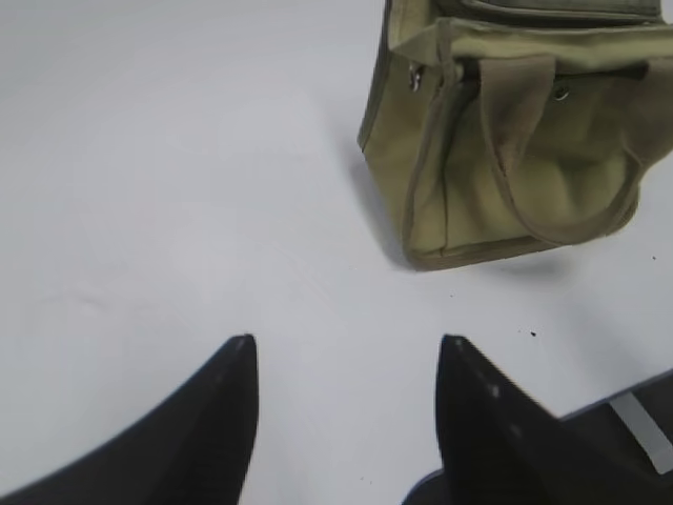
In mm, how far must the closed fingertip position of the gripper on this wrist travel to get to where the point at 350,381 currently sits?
182

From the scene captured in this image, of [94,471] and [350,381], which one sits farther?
[350,381]

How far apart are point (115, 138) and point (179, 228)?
0.363 feet

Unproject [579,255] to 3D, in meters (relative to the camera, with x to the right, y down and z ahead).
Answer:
(0.176, 0.014, 0.376)

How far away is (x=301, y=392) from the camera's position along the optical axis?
28.8cm

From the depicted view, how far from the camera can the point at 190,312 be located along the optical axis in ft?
1.02

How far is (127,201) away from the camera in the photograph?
1.196 ft

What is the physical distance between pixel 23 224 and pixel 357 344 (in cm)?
23.1

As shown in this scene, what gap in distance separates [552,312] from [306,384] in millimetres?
169

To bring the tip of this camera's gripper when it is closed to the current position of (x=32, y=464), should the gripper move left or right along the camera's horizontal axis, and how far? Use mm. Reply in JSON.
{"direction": "left", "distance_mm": 148}

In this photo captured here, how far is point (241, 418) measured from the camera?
4.03 inches

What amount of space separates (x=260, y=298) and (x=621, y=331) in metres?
0.23

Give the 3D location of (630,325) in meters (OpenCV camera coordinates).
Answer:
(0.192, 0.059, 0.340)

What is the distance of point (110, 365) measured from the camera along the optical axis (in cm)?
28.6

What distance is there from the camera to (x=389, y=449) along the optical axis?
27.3 cm

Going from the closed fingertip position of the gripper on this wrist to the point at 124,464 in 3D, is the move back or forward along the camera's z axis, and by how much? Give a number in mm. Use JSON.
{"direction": "back", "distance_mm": 51}

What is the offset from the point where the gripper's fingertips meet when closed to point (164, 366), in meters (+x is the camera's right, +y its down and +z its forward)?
(-0.098, 0.037, 0.169)

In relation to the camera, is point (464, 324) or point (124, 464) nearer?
point (124, 464)

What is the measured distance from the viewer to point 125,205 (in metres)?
0.36

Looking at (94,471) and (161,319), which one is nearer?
(94,471)

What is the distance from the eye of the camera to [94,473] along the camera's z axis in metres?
0.07

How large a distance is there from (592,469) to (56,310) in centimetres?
30.8

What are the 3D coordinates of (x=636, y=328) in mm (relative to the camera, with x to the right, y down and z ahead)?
(195, 61, 340)

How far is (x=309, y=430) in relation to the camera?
0.902ft

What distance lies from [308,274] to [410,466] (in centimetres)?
13.1
